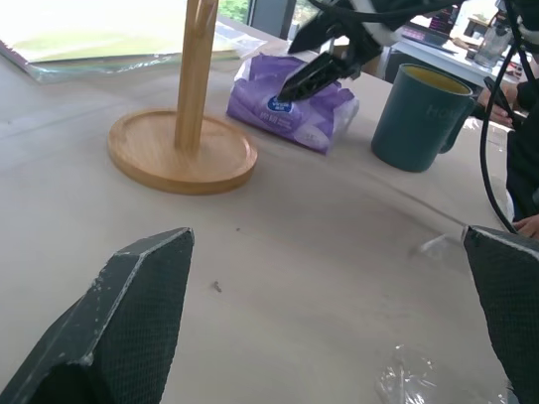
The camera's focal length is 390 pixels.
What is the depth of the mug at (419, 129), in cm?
42.0
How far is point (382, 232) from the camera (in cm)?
31.9
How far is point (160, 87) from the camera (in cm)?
42.1
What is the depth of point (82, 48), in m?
0.41
